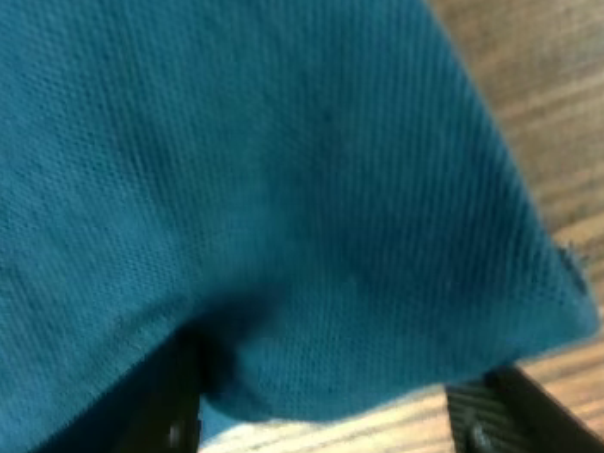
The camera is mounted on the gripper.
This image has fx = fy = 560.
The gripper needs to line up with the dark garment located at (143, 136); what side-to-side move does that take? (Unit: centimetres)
2.5 left
